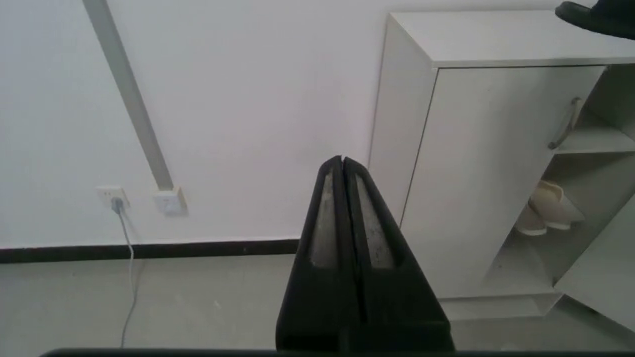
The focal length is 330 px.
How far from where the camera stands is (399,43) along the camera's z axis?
0.567 m

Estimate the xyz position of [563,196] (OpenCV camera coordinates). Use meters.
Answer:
(0.598, 0.044, 0.795)

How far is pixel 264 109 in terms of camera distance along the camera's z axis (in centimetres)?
75.5

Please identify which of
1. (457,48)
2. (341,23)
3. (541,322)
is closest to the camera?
(457,48)

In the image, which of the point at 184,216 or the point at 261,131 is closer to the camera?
the point at 261,131

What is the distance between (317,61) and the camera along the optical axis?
691 mm

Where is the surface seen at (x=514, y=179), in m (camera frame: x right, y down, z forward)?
(0.344, 0.002, 0.573)

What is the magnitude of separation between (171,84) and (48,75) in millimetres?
246

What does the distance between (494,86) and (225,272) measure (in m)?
0.895

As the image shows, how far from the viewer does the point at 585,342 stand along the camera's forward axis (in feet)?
2.916

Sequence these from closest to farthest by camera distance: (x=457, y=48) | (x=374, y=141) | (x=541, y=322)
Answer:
(x=457, y=48), (x=374, y=141), (x=541, y=322)

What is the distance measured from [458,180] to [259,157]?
482 mm

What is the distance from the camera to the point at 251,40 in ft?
2.155

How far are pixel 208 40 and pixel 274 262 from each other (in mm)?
685

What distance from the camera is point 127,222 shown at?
0.965m

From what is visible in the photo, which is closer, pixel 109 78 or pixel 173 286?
pixel 109 78

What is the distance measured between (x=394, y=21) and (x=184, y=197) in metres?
0.686

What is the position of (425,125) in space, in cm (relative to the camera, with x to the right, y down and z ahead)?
(15.6, -7.6, 47.5)

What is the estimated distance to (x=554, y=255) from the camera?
2.816ft

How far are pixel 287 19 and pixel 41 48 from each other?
0.488m

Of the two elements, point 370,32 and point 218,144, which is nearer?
point 370,32

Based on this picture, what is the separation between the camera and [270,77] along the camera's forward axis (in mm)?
707

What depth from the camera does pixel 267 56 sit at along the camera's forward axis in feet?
2.227
